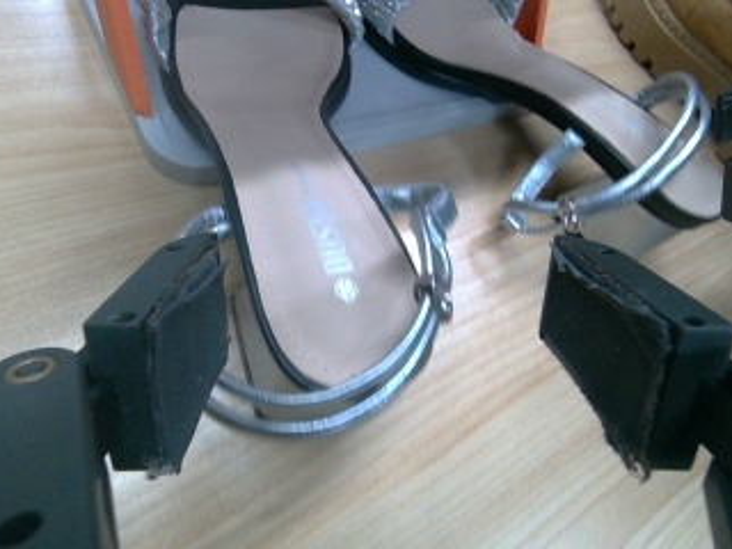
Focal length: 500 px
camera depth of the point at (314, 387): 12.8 cm
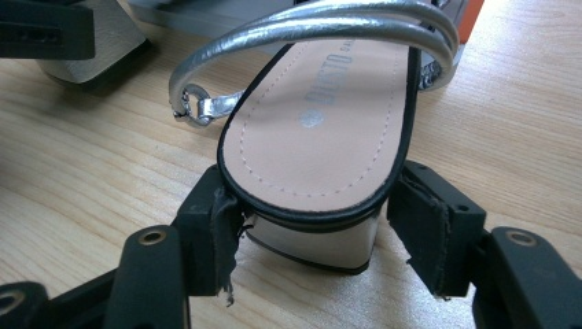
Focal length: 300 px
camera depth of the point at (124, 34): 17.3 cm
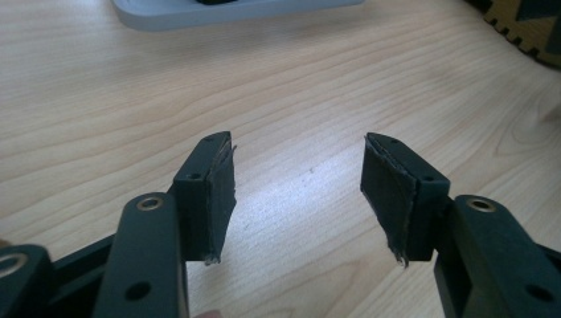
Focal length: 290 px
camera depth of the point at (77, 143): 14.6 cm
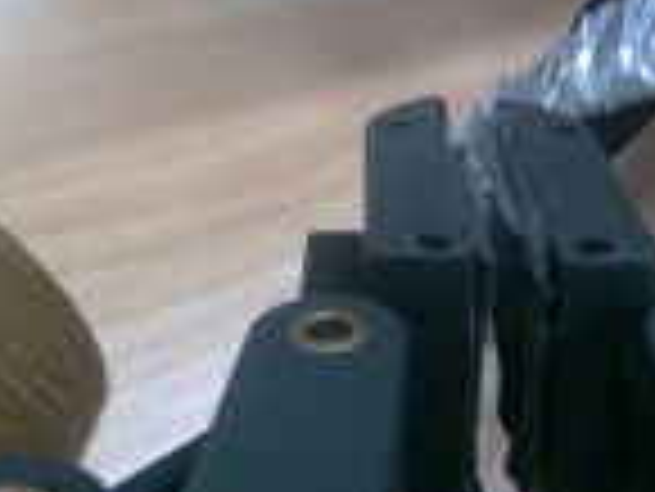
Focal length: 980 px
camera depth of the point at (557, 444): 8.7 cm
